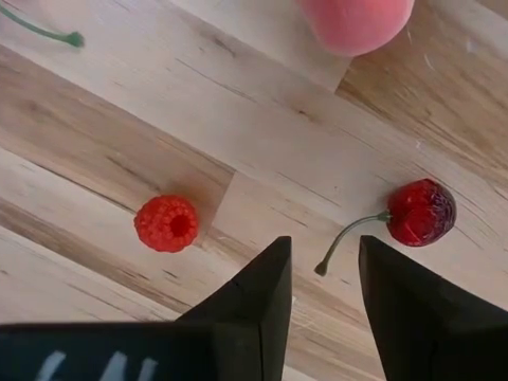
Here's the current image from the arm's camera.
Which is nearer the right edge of the frame, the raspberry or the pink fruit at (357, 16)? Answer in JSON.
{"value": "the pink fruit"}

If the dark red cherry at (420, 213) were in the middle of the frame, which direction, left or right, would the camera turn to put the raspberry there instead? Answer in JSON.
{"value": "left"}

Using top-left origin pixel coordinates, which of the pink fruit at (357, 16) or the raspberry has the maximum vertical coordinate? Answer in JSON.
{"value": "the raspberry"}

